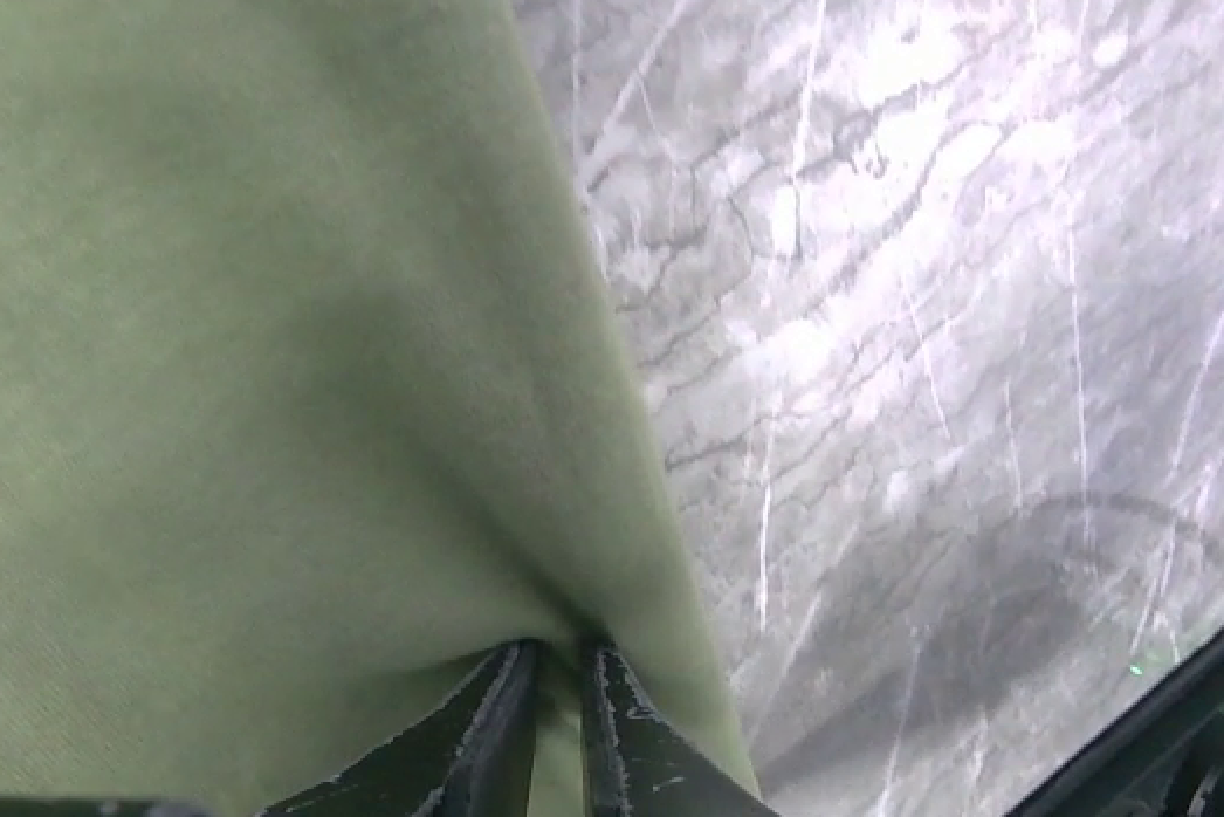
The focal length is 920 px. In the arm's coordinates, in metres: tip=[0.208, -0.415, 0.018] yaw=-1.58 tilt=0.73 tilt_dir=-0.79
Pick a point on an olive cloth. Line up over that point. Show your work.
Olive cloth: pixel (246, 413)
Where the gripper would land: (552, 655)
Offset right in the picture ≈ -0.043 m
Offset up in the picture ≈ 0.046 m
Picture right, in the arm's axes = (cos(yaw), sin(yaw)) = (cos(-1.58), sin(-1.58)) = (-0.009, -1.000)
Picture up, in the arm's axes = (-sin(yaw), cos(yaw)) = (1.000, -0.009)
Move = offset right × picture right + offset up × picture up = -0.043 × (-0.009, -1.000) + 0.046 × (1.000, -0.009) = (0.046, 0.043) m
Goal = tip + move = (0.208, -0.415) + (0.046, 0.043) = (0.254, -0.372) m
Length of the move = √(0.046² + 0.043²) = 0.063 m
Lined up to begin with (within 0.02 m)? 0.063 ≥ 0.02, so no
